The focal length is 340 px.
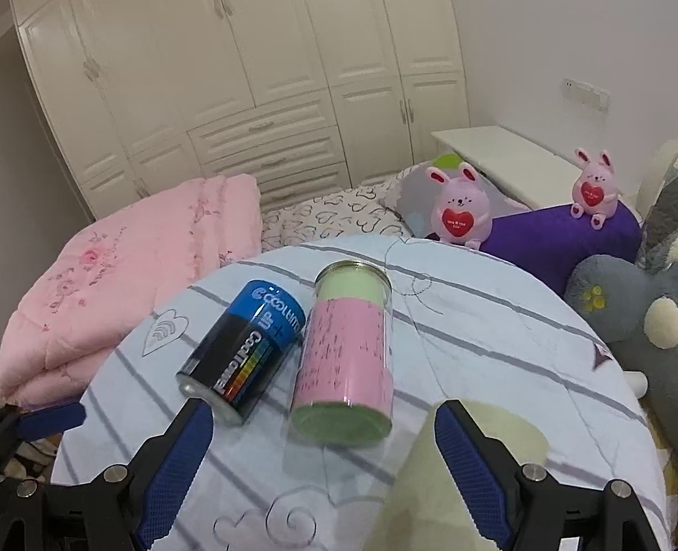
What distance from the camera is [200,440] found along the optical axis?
95 mm

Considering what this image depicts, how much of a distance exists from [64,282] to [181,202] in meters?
0.536

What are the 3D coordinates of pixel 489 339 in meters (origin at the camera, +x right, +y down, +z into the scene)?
(0.126, 0.050, 0.262)

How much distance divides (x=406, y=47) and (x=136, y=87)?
1.424 meters

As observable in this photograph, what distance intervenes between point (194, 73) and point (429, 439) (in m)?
1.880

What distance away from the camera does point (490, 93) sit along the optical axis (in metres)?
1.461

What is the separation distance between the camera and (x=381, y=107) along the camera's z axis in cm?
172.3

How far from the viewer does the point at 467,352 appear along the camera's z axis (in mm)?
258

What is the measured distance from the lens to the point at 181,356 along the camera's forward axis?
1.036ft

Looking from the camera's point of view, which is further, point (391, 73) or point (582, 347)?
point (391, 73)

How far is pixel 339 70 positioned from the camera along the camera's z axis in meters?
1.567

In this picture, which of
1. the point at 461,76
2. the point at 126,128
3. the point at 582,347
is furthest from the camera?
the point at 461,76

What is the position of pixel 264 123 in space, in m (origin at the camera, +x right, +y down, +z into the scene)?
(-0.387, -0.821, 1.680)

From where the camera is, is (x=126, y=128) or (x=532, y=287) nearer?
(x=532, y=287)

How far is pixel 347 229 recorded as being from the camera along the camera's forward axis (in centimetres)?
128.6

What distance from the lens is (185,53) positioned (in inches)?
53.10

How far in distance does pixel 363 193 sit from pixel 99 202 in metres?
1.590

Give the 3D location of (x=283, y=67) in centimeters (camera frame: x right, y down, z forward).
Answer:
(-26.6, -107.7, 151.3)

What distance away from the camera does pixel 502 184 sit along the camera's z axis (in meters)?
1.010

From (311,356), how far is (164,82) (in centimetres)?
183.8

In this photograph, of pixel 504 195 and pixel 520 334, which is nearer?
pixel 520 334

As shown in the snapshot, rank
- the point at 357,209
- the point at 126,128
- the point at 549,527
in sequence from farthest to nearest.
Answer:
the point at 126,128, the point at 357,209, the point at 549,527

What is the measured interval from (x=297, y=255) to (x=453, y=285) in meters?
0.190
